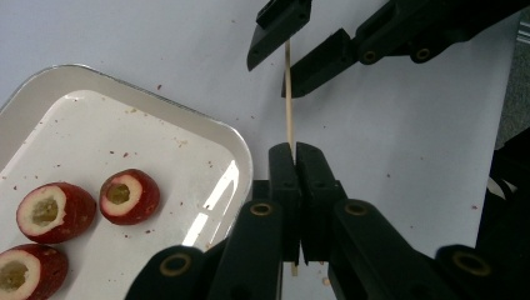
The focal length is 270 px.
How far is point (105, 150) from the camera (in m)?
0.16
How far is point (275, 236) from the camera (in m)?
0.06
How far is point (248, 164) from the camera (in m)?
0.15
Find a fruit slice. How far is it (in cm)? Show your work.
Location: (129, 194)
Edge pixels: (130, 169), (130, 224)
Apparent size = 224 - 169 = 55 px
Real size: about 2.8 cm
Distance = focal length * real size / apparent size = 270 * 2.8 / 55 = 13.7 cm
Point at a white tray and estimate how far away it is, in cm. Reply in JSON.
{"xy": [89, 128], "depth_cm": 16.7}
